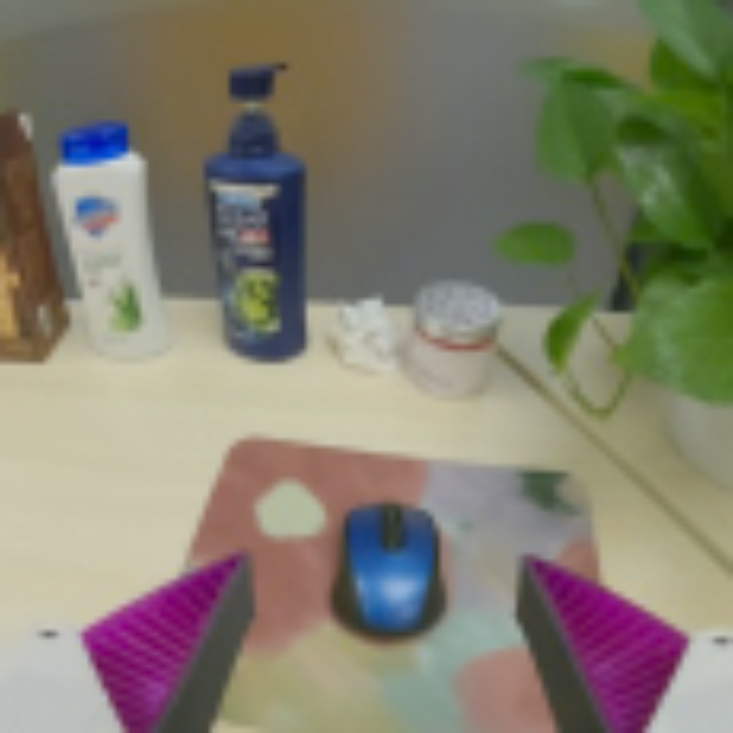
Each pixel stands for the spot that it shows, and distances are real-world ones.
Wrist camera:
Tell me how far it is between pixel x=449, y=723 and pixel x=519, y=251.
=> 289 millimeters
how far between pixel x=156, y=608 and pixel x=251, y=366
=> 362 millimeters
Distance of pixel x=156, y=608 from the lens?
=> 117 millimeters
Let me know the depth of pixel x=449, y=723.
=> 245 millimeters
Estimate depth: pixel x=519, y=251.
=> 353 millimeters
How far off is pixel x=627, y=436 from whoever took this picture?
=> 419 millimeters
